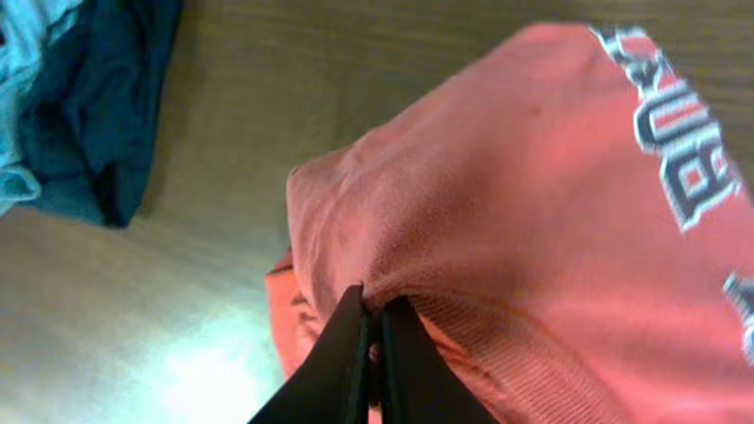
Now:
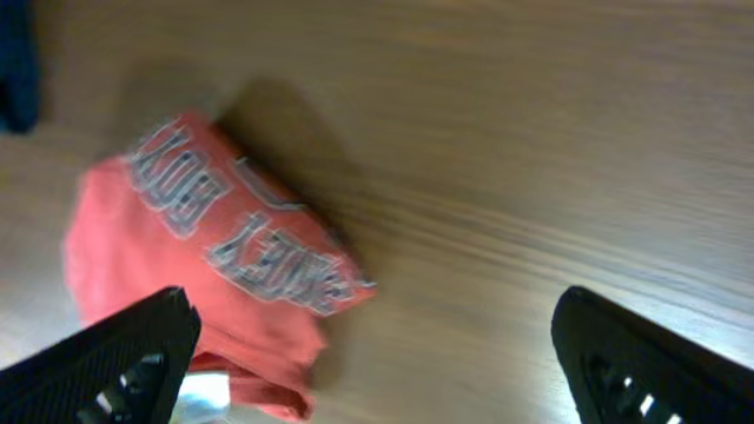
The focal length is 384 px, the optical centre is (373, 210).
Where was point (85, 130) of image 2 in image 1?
[189, 235]
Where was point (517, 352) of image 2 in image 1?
out of view
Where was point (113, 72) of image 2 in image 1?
[243, 171]
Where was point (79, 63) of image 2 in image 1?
[202, 155]
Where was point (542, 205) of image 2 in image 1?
out of view
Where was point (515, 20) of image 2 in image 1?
out of view
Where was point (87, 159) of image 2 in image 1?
[183, 271]
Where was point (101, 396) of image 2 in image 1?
on the gripper
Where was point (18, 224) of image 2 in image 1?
[76, 333]
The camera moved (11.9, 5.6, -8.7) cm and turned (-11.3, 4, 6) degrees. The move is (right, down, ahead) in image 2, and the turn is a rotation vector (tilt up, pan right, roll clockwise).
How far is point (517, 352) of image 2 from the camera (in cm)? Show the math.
Same point in image 1: out of view, so can't triangulate
Estimated depth ≈ 28.9 cm
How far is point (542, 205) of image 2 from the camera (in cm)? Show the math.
Same point in image 1: out of view, so can't triangulate
Estimated depth ≈ 26.3 cm
